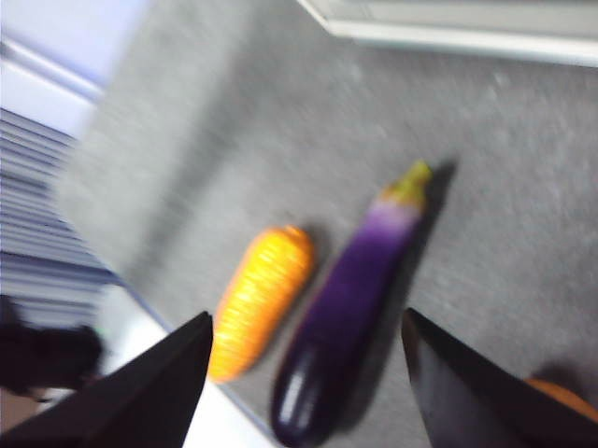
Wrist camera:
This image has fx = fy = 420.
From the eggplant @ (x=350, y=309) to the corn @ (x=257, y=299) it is 88 millimeters.
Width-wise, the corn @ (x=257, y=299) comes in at 48 millimeters.
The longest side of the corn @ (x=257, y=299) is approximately 137 millimeters.
